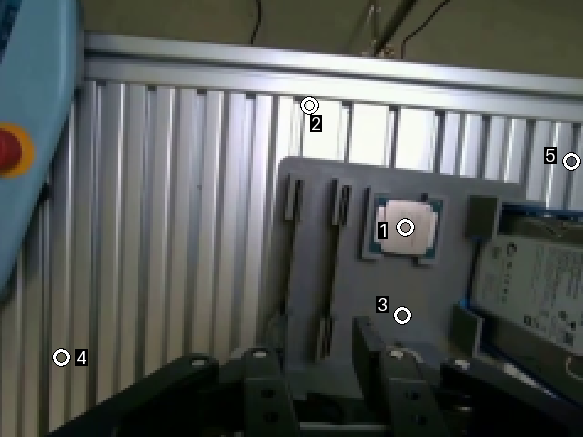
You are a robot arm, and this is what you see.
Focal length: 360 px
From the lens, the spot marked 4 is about 30.2 centimeters away.
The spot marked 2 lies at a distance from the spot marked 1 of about 12.6 centimeters.
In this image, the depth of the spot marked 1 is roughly 28.3 centimeters.
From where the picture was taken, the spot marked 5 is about 31.0 centimeters away.
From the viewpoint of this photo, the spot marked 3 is 30.3 centimeters away.
